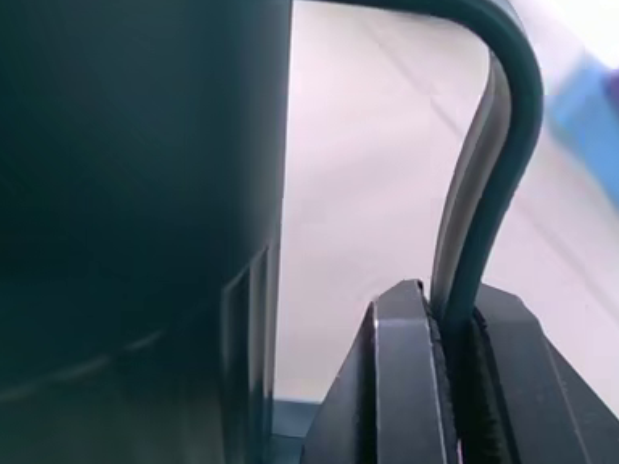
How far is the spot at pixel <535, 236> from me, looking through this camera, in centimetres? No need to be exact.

~36 centimetres

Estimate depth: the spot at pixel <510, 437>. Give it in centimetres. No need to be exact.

~6 centimetres

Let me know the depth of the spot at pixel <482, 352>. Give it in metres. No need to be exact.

~0.07 metres

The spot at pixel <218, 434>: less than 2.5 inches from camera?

no

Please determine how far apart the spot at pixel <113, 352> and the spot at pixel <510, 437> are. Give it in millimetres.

~41 millimetres

